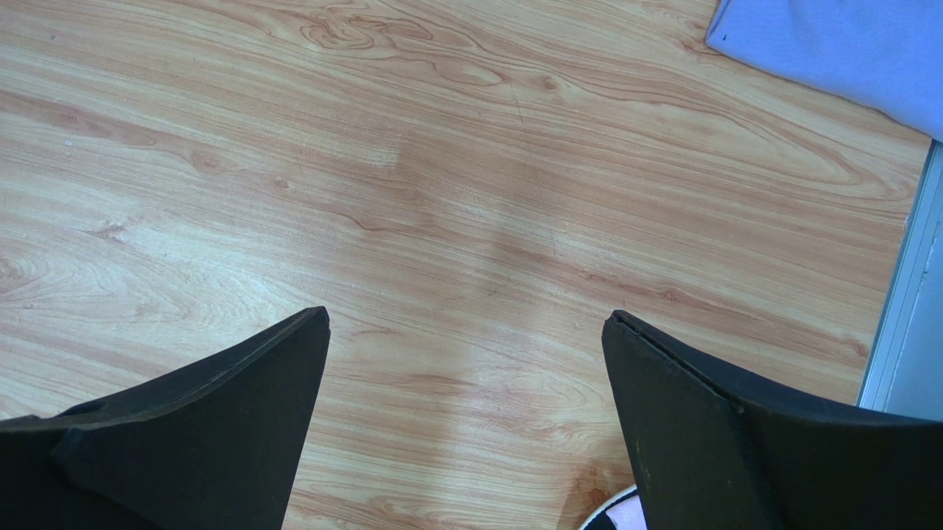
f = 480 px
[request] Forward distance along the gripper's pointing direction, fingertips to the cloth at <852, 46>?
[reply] 21.0 centimeters
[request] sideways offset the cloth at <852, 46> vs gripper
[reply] right by 24.2 centimeters
